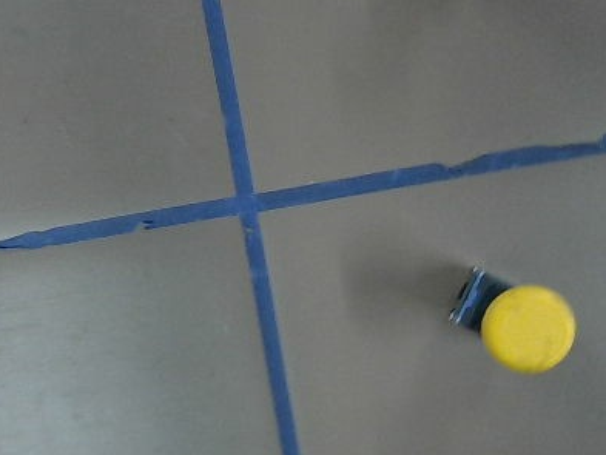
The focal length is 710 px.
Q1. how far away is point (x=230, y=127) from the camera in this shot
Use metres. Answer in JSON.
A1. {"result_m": 0.390}

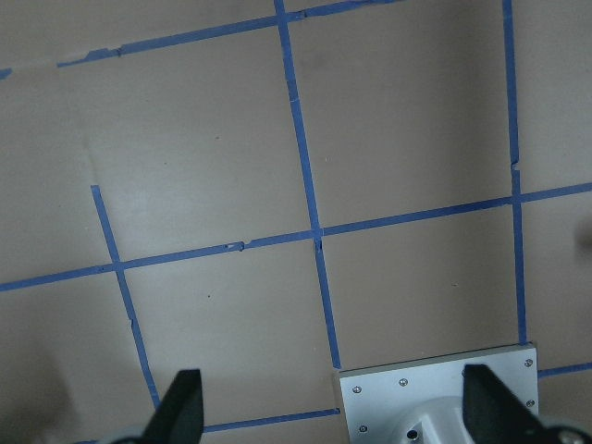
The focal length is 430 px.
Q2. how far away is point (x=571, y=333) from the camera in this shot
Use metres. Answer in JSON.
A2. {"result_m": 0.551}

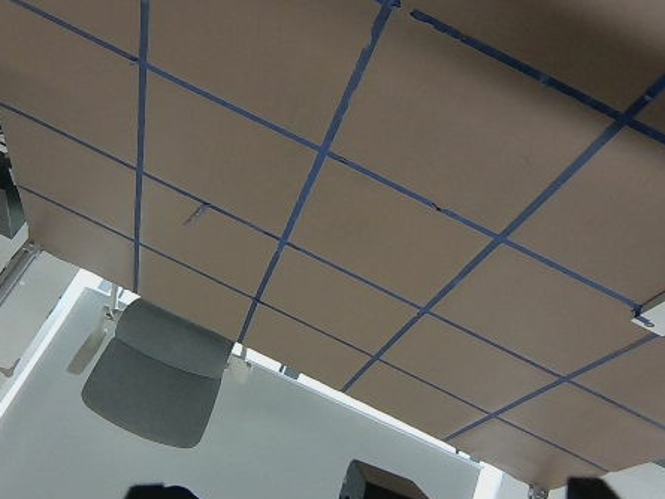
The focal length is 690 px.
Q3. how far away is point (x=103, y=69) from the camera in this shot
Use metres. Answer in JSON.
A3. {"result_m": 0.855}

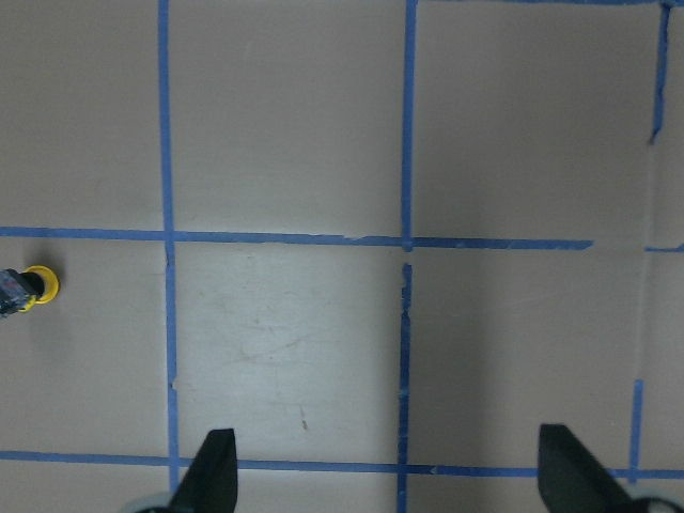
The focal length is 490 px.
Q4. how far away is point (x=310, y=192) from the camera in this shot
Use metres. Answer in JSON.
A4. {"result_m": 0.489}

